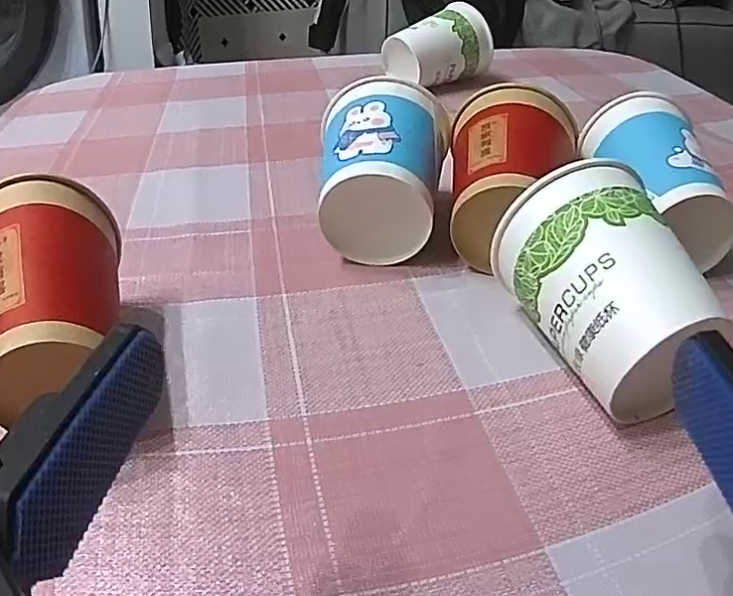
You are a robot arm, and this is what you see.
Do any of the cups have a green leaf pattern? Yes, the white ones do.
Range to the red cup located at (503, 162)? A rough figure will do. about 0.29 m
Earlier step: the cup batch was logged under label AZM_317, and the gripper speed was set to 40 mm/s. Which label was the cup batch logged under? The cup batch was logged under label AZM_317.
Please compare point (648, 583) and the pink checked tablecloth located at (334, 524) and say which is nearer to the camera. point (648, 583)
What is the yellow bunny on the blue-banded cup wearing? The bunny is white, not yellow, and it wears a blue garment over its shoulders.
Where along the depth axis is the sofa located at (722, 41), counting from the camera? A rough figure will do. about 1.58 m
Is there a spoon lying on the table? No, there is no spoon in view on the table.
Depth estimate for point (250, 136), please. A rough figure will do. about 0.48 m
